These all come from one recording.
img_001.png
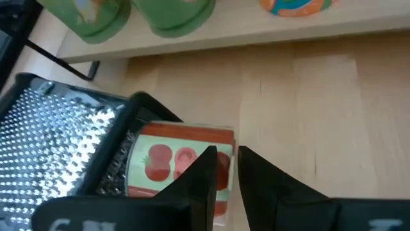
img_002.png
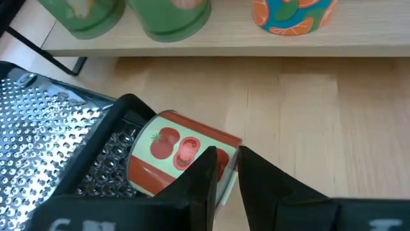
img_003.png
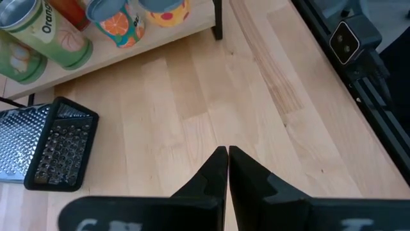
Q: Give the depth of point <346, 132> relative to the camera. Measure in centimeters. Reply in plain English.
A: The depth is 26.0 cm.
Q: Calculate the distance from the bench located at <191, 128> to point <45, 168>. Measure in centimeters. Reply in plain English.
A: Somewhere around 20.0 cm.
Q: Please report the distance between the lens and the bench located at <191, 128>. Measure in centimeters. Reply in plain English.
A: It's roughly 31.0 cm from the lens.
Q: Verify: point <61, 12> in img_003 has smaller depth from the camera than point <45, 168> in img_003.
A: nope
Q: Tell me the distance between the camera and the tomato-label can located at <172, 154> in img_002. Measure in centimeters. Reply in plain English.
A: The camera is 11.6 cm from the tomato-label can located at <172, 154> in img_002.
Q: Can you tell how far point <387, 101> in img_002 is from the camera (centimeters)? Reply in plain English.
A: The camera is 16.5 cm from point <387, 101> in img_002.
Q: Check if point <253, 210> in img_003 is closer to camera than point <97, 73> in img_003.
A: yep
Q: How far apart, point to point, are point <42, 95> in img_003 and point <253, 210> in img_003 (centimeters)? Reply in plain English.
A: Best guess: 49.4 cm.
